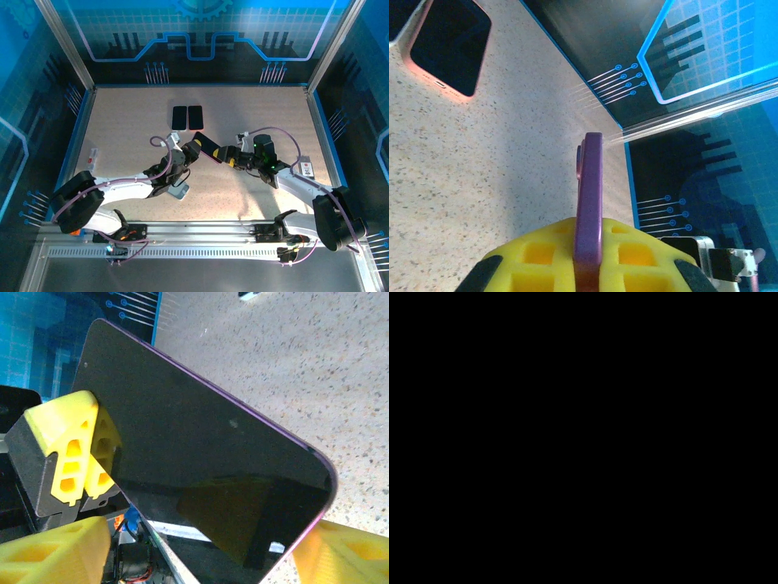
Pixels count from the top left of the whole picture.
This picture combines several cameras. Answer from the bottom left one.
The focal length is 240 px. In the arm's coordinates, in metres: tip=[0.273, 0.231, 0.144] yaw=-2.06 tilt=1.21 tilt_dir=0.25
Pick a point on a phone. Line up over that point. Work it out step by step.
Phone: pixel (201, 456)
Going straight down, the gripper lands at: (199, 528)
Error right in the image: about 0.014 m
Error up in the image: about 0.025 m
Image right, in the arm's axes = (cos(yaw), sin(yaw)) = (cos(-2.06), sin(-2.06)) = (-0.470, -0.883)
Image up, in the arm's axes = (-sin(yaw), cos(yaw)) = (0.883, -0.470)
Move = error right * image right + error up * image up = 0.014 * (-0.470, -0.883) + 0.025 * (0.883, -0.470) = (0.015, -0.024) m
New position = tip + move = (0.273, 0.231) + (0.015, -0.024) = (0.288, 0.207) m
Length of the move = sqrt(0.015^2 + (-0.024)^2) = 0.028 m
Already lined up (within 0.02 m)? 0.028 >= 0.02, so no
